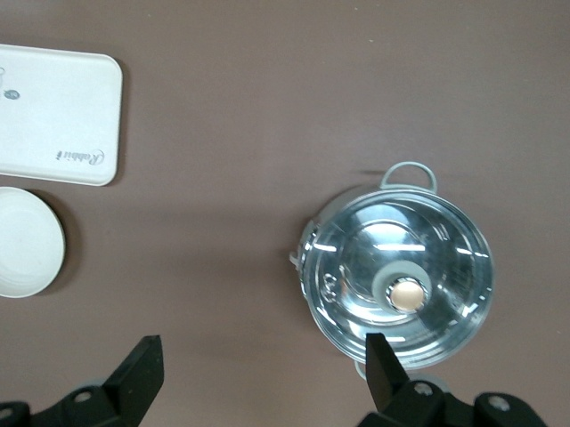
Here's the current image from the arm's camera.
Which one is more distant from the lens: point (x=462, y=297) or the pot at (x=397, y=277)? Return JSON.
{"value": "point (x=462, y=297)"}
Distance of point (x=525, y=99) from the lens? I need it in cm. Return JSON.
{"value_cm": 53.3}
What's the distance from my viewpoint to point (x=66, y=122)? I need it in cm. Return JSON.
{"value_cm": 59.1}
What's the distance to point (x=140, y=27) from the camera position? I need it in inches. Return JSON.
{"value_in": 22.4}
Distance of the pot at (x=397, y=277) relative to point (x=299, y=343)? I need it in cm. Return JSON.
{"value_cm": 27.6}
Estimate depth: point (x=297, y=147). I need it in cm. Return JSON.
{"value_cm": 56.8}
